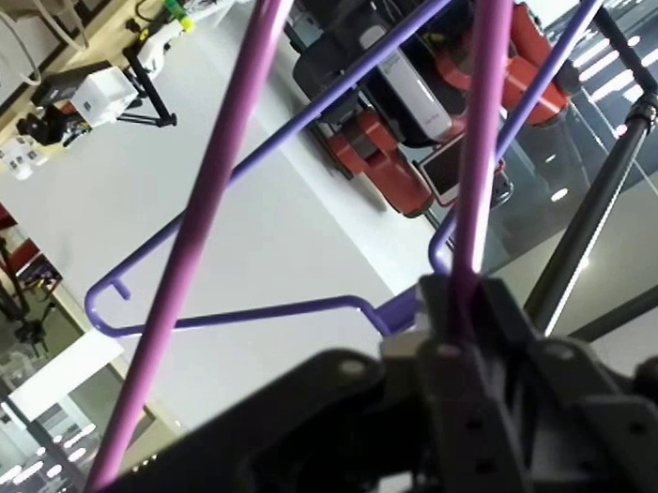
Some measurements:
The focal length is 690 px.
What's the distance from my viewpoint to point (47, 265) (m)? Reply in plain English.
The z-distance from the camera to point (47, 265) is 3.00 m.
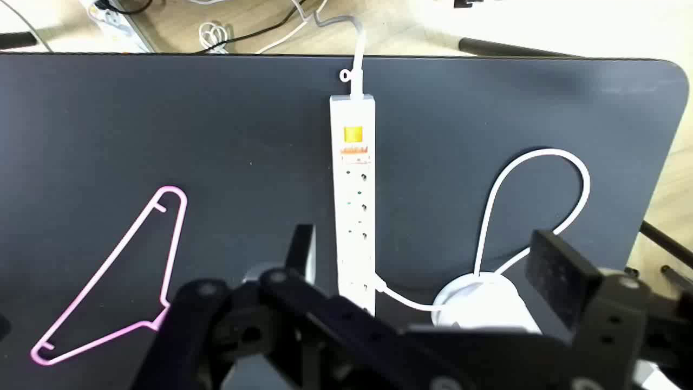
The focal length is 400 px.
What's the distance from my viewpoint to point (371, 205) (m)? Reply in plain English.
The z-distance from the camera to point (371, 205) is 0.51 m.
